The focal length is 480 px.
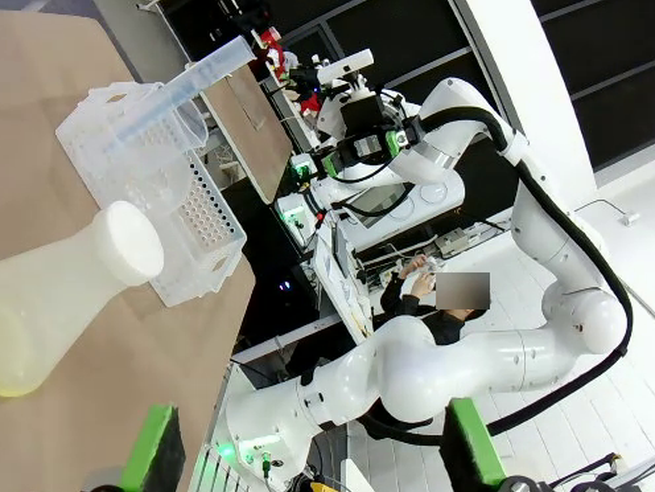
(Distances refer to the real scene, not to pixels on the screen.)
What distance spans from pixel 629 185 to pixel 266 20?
377.1 cm

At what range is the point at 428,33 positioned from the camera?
4.027 metres

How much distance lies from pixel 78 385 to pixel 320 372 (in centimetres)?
49.3

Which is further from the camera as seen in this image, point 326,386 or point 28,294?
point 326,386

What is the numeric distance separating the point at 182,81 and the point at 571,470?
2.632 metres

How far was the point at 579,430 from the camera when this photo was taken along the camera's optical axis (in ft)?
7.735

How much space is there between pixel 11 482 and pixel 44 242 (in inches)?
9.40

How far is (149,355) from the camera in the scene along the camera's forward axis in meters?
0.499

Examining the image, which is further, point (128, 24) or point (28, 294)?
point (128, 24)

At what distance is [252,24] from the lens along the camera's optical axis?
12.083 feet

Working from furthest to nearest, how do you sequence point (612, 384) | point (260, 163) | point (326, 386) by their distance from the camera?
1. point (612, 384)
2. point (260, 163)
3. point (326, 386)

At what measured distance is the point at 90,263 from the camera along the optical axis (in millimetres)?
256

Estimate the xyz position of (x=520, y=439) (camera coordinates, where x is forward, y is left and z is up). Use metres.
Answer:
(2.548, -1.172, -1.140)

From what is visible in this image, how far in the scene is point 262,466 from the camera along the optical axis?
0.790 meters

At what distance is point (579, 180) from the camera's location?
433.1cm

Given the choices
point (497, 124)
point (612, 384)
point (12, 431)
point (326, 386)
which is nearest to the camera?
point (12, 431)

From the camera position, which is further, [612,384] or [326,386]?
[612,384]

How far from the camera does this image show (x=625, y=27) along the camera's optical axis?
3.766 metres

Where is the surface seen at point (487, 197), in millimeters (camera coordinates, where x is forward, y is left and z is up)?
(4832, -1683, 521)

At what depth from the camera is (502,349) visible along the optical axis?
73.4 centimetres

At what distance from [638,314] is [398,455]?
6.314 ft

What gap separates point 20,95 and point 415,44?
4.145 m

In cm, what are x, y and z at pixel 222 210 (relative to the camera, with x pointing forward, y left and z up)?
(73.8, 16.4, 5.6)
